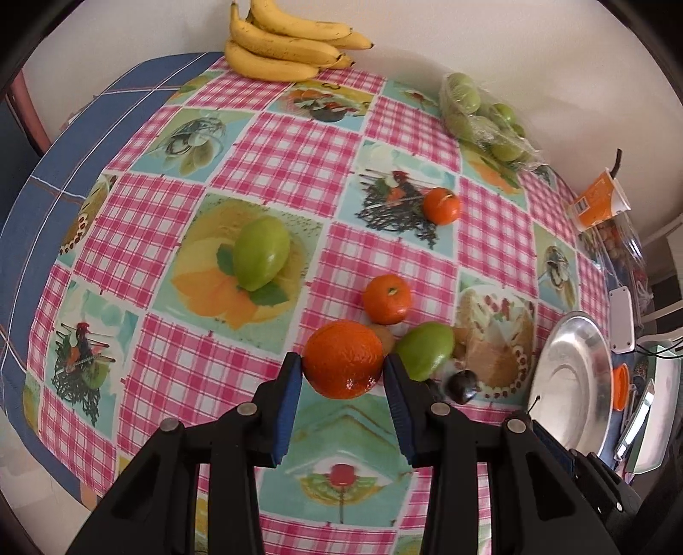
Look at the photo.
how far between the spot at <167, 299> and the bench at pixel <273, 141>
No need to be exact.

19 centimetres

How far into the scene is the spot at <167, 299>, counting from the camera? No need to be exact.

17 centimetres

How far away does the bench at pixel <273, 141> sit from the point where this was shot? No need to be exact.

23 centimetres

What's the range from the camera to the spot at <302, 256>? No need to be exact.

20 centimetres

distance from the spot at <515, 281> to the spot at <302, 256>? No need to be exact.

22 centimetres

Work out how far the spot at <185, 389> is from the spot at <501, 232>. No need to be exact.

34 centimetres

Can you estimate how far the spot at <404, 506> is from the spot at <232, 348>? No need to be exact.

19 centimetres

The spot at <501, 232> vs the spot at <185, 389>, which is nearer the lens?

the spot at <185, 389>

